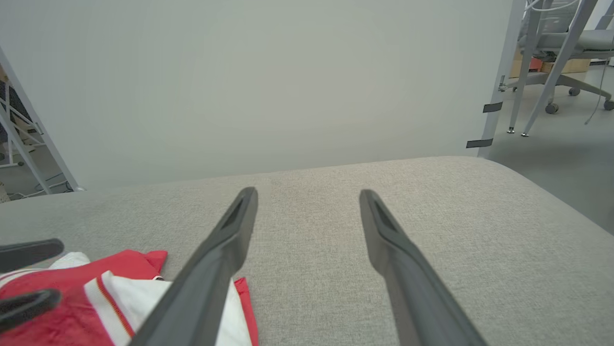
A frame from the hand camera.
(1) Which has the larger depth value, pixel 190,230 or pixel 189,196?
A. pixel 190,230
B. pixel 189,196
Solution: B
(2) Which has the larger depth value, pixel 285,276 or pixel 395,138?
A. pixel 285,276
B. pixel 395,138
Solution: B
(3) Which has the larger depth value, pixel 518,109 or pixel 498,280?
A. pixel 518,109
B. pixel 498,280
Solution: A
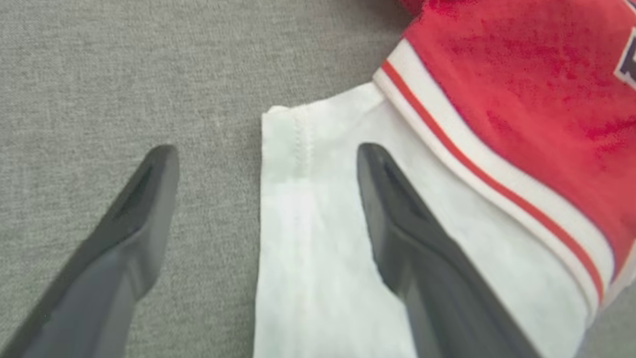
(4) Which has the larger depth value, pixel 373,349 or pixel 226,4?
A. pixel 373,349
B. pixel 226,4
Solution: B
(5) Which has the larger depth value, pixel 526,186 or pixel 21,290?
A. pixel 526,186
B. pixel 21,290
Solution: A
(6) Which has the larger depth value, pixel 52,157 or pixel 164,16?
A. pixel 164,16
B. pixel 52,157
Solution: A
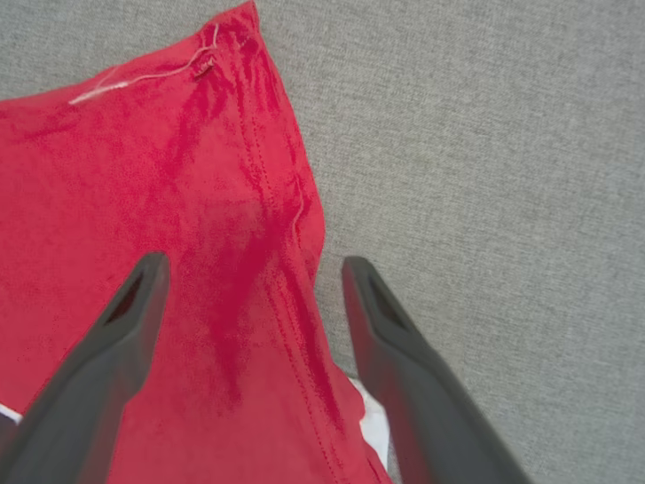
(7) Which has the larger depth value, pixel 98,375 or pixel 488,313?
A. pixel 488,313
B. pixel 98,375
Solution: A
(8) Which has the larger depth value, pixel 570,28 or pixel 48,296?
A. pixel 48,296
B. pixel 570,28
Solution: B
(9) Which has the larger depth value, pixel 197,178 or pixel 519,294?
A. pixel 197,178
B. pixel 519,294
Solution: B
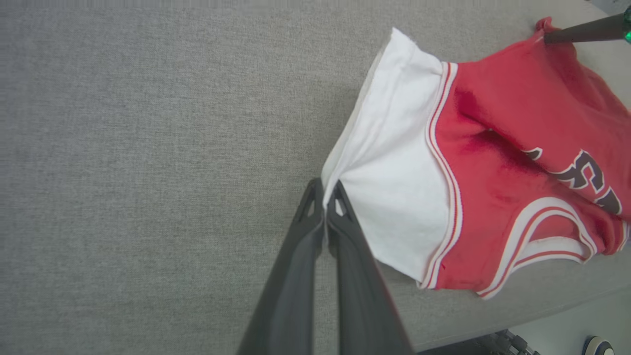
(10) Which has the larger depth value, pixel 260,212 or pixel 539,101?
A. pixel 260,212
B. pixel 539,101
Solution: B
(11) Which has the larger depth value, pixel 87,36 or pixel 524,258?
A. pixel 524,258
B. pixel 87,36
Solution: A
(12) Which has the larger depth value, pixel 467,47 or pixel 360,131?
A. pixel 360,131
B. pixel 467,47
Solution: B
